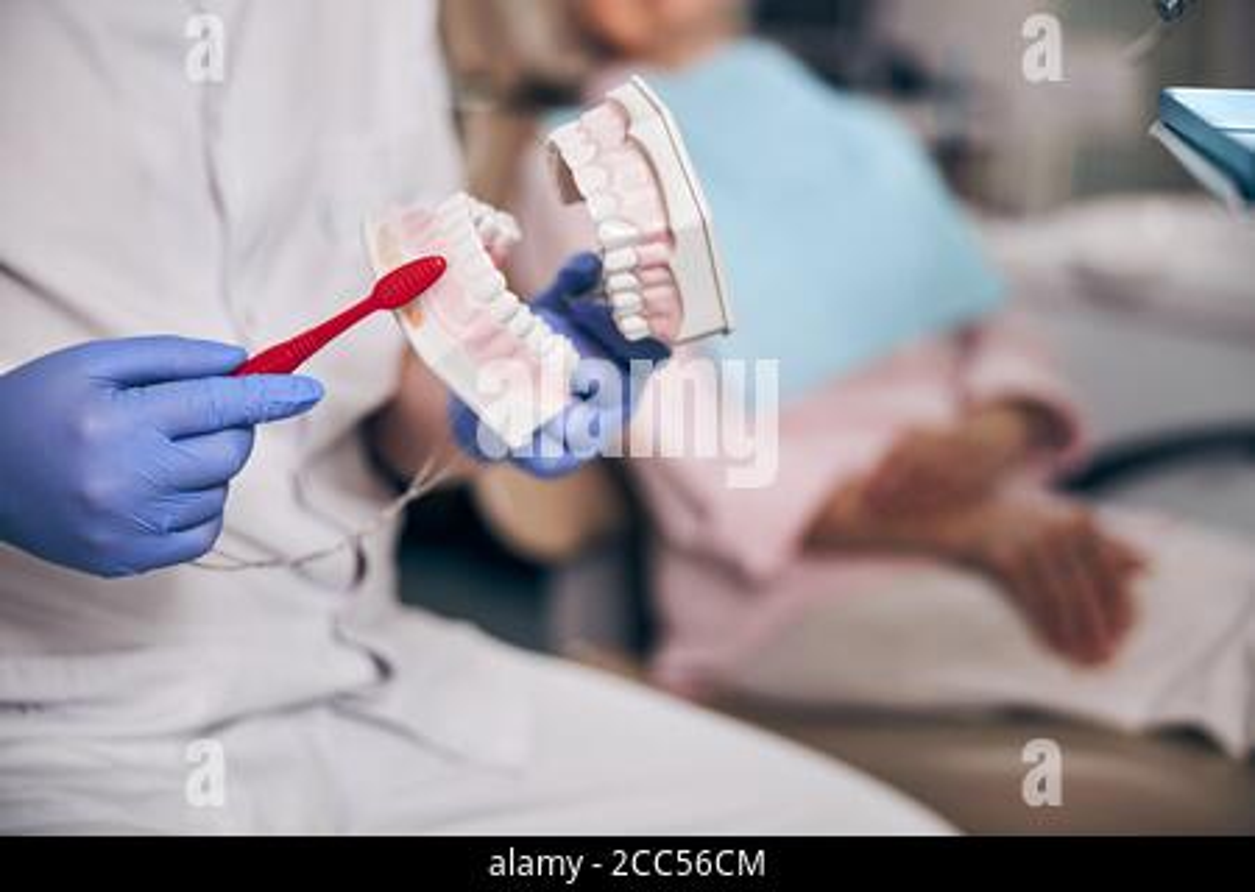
Q1. Would you say the spot at pixel column 980, row 723 is behind the blue latex glove seen at column 587, row 383, depth-wise, from the camera's view? True or false?
A1. True.

Q2. Which is nearer in depth, the spot at pixel column 751, row 675 or the red toothbrush?
A2. Measured from the camera, the closer of the spot at pixel column 751, row 675 and the red toothbrush is the red toothbrush.

Q3. Estimate the distance from the camera to the dental jaw model seen at column 631, row 246.
A3. Along the camera's viewing axis, the dental jaw model seen at column 631, row 246 is 107.7 cm out.

Q4. I'd like the distance from the camera to the spot at pixel column 79, row 310.
A4. The spot at pixel column 79, row 310 has a depth from the camera of 118.1 cm.

Q5. If I'm looking through this camera, how far away is the spot at pixel column 1010, row 728?
A5. From the viewpoint of this photo, the spot at pixel column 1010, row 728 is 152.0 cm away.

